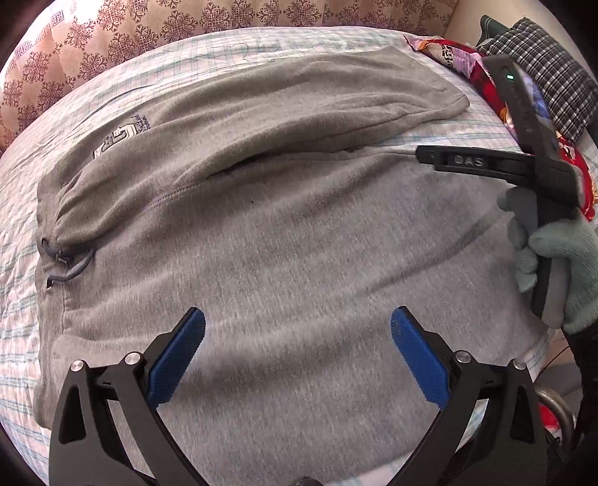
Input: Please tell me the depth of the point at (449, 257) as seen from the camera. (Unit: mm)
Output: 175 millimetres
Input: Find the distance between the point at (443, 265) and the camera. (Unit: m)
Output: 0.172 metres
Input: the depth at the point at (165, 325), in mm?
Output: 138 millimetres
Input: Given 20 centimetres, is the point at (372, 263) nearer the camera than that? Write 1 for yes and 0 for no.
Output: 1
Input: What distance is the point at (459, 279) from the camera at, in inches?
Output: 6.4 inches
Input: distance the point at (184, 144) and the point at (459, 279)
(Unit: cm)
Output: 29.1 centimetres
